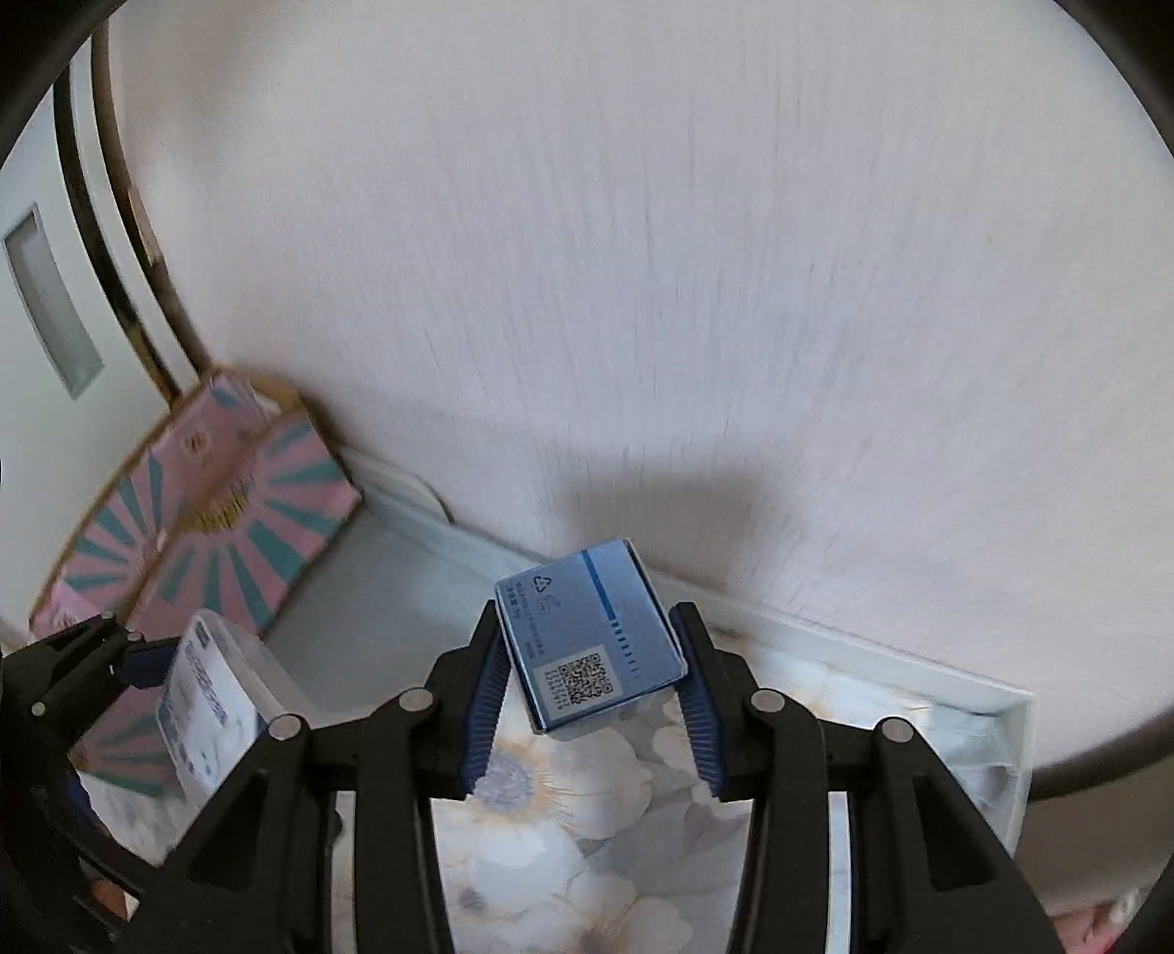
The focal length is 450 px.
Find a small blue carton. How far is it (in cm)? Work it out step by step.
Pixel: (590, 644)
Edge pixels: (511, 660), (661, 607)
Apparent size = sqrt((661 - 511)**2 + (660 - 607)**2) = 159 px
Real size ~ 3.6 cm
Distance = focal length * real size / apparent size = 450 * 3.6 / 159 = 10.2 cm
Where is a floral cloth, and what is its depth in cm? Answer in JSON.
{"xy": [558, 816], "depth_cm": 19.1}
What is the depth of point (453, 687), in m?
0.080
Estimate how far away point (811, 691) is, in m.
0.216
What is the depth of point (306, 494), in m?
0.282
